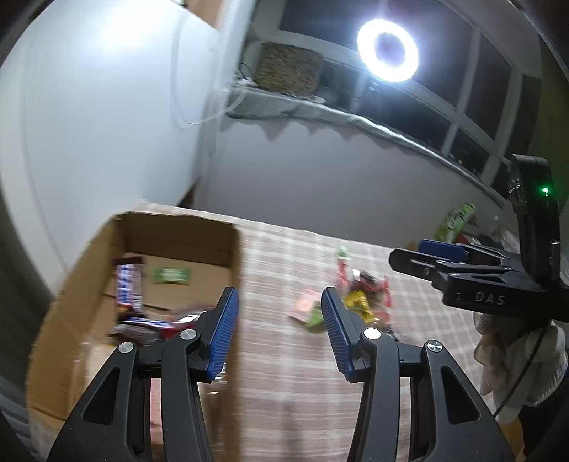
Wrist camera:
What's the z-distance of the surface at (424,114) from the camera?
117.2cm
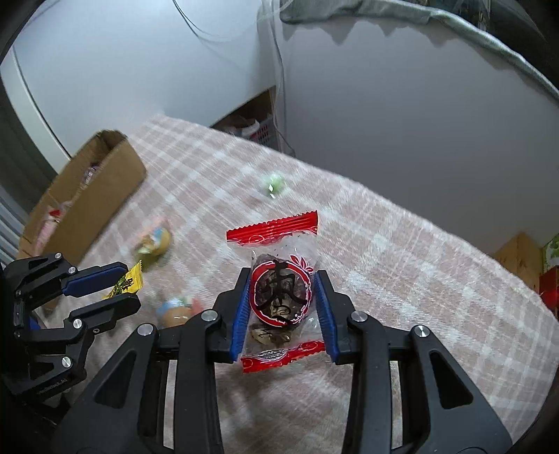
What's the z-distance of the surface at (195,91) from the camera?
42.8cm
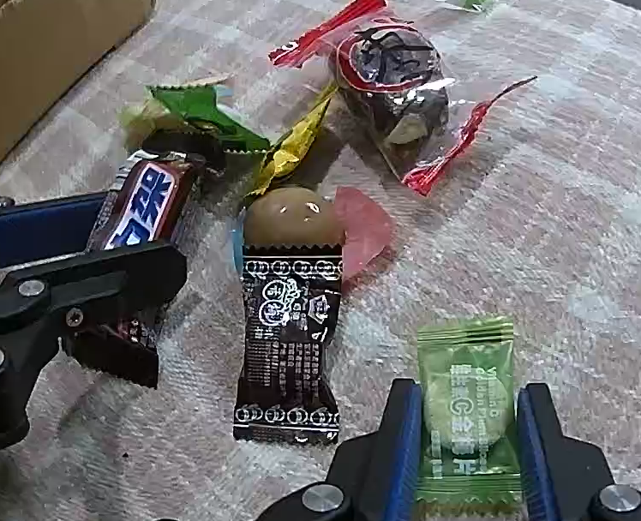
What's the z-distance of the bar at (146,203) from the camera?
15.9cm
